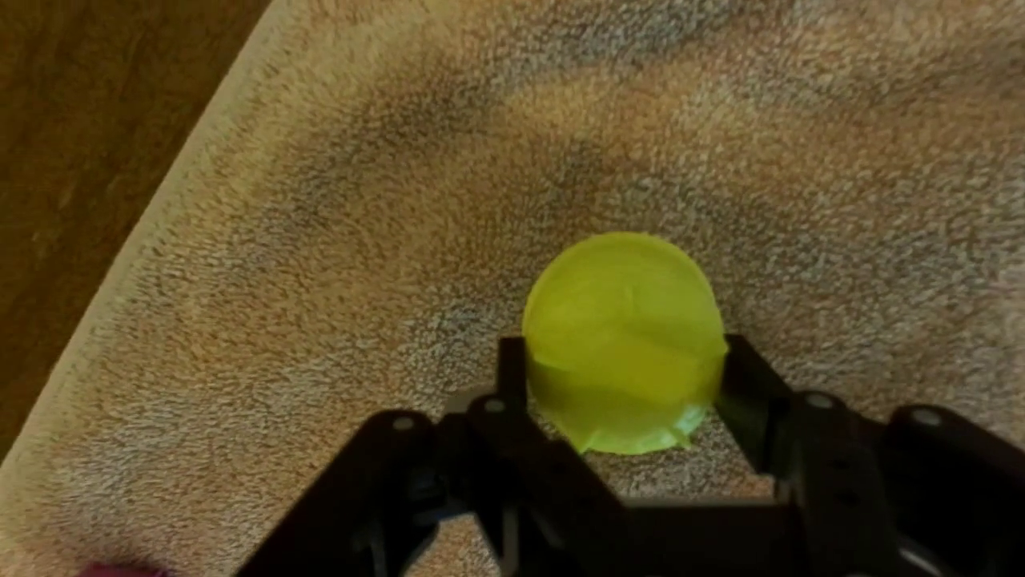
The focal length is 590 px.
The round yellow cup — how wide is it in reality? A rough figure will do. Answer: 5 centimetres.
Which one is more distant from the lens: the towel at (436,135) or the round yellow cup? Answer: The towel.
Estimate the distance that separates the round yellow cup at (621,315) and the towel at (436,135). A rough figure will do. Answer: 8 centimetres.
